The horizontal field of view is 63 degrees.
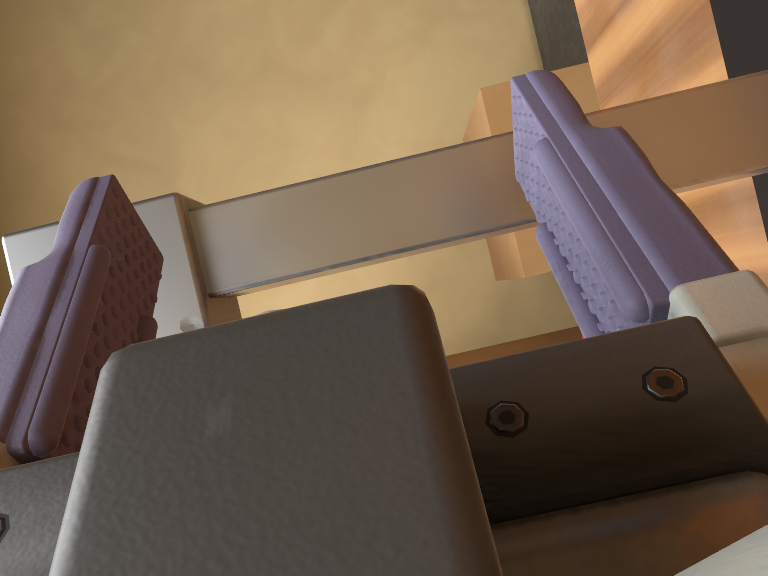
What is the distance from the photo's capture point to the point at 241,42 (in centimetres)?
333.6

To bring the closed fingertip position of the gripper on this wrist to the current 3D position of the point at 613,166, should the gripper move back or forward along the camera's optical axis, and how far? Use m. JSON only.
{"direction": "back", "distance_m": 0.043}

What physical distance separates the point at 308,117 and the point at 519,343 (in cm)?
161.7

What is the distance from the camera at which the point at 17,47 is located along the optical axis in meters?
3.389

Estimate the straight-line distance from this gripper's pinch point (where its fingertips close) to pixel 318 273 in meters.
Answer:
0.055

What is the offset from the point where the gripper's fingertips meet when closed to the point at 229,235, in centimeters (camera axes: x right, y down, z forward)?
(-3.5, 1.2, 4.5)

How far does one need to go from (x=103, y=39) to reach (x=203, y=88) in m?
0.614

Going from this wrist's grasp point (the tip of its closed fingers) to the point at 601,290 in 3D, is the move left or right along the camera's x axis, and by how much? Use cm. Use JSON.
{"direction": "right", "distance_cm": 5.4}

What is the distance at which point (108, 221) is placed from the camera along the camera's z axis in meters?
0.139

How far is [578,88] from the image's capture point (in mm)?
2160

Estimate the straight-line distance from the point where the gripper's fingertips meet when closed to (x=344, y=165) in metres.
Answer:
3.220

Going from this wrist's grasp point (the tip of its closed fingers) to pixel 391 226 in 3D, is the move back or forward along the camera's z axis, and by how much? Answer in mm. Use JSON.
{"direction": "forward", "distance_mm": 43}

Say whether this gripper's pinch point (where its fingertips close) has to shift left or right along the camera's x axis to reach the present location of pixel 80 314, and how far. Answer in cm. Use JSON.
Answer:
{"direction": "left", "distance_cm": 4.1}

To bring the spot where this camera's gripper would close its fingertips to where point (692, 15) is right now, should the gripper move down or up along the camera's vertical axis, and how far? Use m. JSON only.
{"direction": "up", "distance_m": 0.114}

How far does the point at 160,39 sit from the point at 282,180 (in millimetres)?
1014

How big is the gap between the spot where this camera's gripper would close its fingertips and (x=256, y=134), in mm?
3340

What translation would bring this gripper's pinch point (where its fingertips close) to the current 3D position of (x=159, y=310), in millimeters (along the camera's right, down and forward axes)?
(-56, 36, 41)

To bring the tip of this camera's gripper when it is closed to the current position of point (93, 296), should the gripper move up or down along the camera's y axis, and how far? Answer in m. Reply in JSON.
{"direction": "down", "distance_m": 0.030}

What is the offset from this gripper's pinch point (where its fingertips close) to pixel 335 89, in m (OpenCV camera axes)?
(-0.243, -1.029, 3.158)

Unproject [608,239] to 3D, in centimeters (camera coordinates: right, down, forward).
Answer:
(3.6, -0.8, 10.1)
